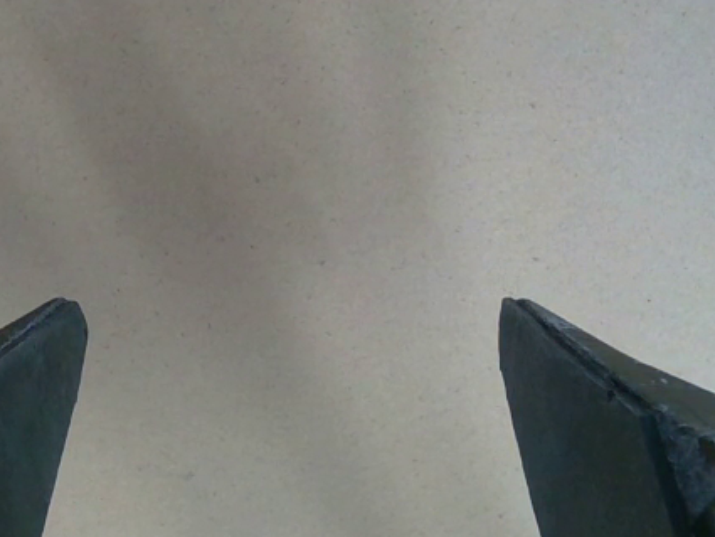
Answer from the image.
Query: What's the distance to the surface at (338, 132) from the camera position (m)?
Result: 0.205 m
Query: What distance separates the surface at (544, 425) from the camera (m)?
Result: 0.127 m
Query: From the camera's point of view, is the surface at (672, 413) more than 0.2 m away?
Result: No
